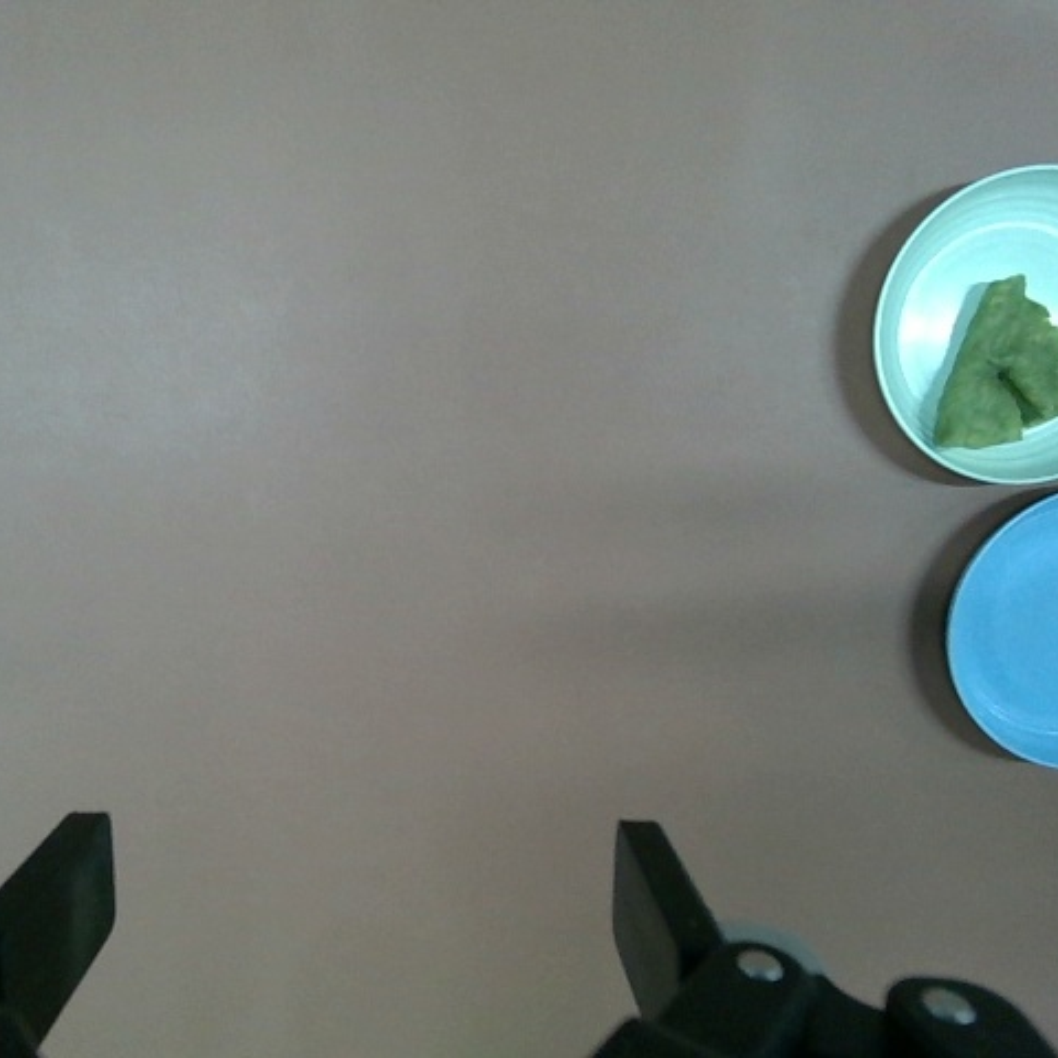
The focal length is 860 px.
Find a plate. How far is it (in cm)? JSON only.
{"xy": [1032, 627], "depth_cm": 58.7}
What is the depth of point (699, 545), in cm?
58.7
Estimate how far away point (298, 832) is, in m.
0.620
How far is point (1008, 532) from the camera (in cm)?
57.4
